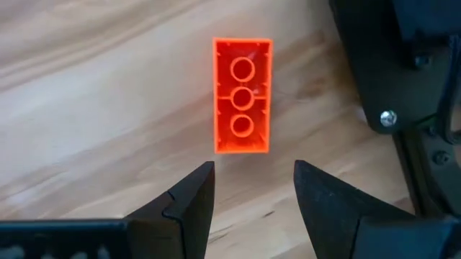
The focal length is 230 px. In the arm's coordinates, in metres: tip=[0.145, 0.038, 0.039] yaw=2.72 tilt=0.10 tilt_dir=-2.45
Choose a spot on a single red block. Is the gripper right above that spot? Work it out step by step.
Single red block: pixel (242, 96)
Where the gripper would land: (249, 148)
Gap right in the picture ~ -0.003 m
Gap up in the picture ~ 0.029 m
Picture right, in the arm's axes = (cos(yaw), sin(yaw)) = (cos(2.72), sin(2.72)) = (-0.912, 0.409)
Picture up, in the arm's axes = (-sin(yaw), cos(yaw)) = (-0.409, -0.912)
Move = gap right * picture right + gap up * picture up = -0.003 * (-0.912, 0.409) + 0.029 * (-0.409, -0.912) = (-0.009, -0.028) m
Goal = tip + move = (0.145, 0.038) + (-0.009, -0.028) = (0.136, 0.010) m
Distance to move = sqrt((-0.009)**2 + (-0.028)**2) = 0.029 m
Lined up (within 0.02 m)? 0.029 >= 0.02, so no
